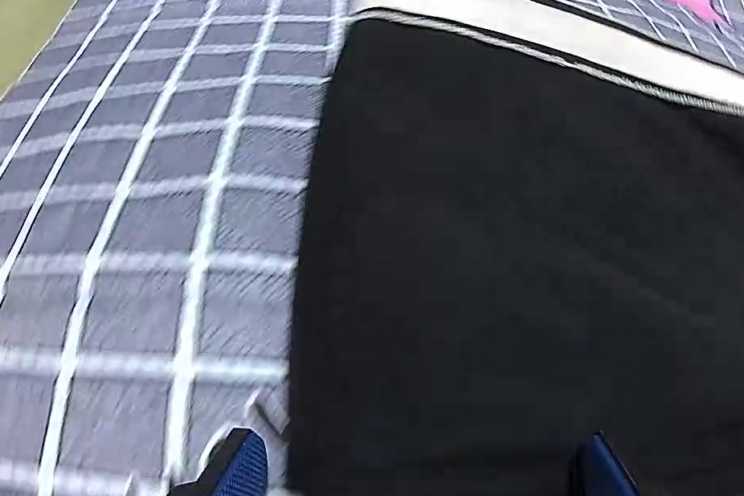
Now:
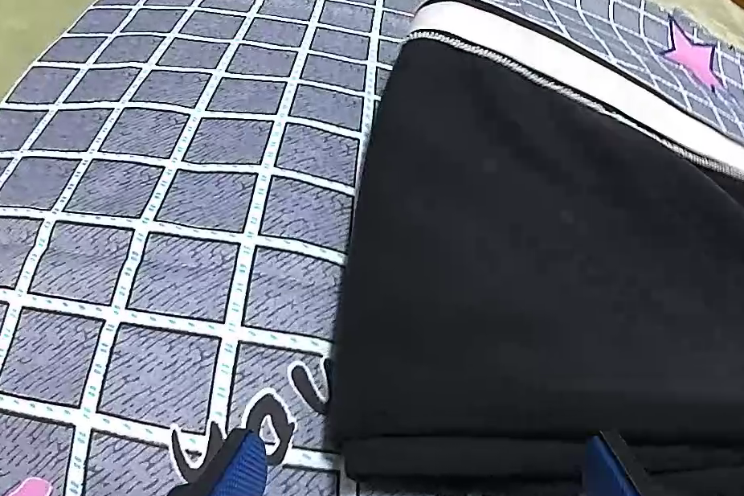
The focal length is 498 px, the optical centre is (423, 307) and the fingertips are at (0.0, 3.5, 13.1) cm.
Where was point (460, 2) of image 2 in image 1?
out of view
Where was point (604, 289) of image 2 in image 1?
[583, 261]
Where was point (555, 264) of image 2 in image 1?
[526, 239]
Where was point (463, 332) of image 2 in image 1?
[432, 339]
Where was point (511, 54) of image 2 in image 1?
[457, 18]
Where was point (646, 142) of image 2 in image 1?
[615, 88]
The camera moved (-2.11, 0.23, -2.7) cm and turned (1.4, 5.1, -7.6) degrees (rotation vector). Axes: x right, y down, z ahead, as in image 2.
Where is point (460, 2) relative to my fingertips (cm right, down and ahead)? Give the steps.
Match in image 1: out of view, so can't triangulate
Depth: about 23.1 cm
Right of the camera: about 2.0 cm
Down from the camera: about -16.4 cm
Offset = (right, down, depth) - fingertips = (2.0, -16.4, 23.1) - (0.0, 3.5, 13.1) = (2.0, -19.9, 10.0) cm
If I closed now, would that point be between the fingertips? no
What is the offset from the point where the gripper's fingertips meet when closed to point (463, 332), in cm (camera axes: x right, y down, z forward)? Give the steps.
Match in image 1: (432, 339)
Lens distortion: small
With the camera's turn undone = (432, 339) rotated by (-1.4, -5.1, 7.6) degrees = (383, 349)
Parallax in x = 383 - 463 = -80 px
Pixels from centre = 383 - 423 = -40 px
Depth = (focal length * move right - pixels from centre * move ahead) / parallax = (498 * (-2.11) - (-40) * (-2.7)) / (-80) = (-1050.78 - 108) / (-80) = -1158.78 / (-80) = 14.5 cm
Right of the camera = (x - centre x) * depth / focal length = (463 - 423) * 14.5 / 498 = 1.2 cm
Down from the camera = (y - centre y) * depth / focal length = (332 - 307) * 14.5 / 498 = 0.7 cm
Offset = (right, down, depth) - fingertips = (1.2, 0.7, 14.5) - (0.0, 3.5, 13.1) = (1.2, -2.8, 1.4) cm
If I closed now, would that point be between the fingertips? no
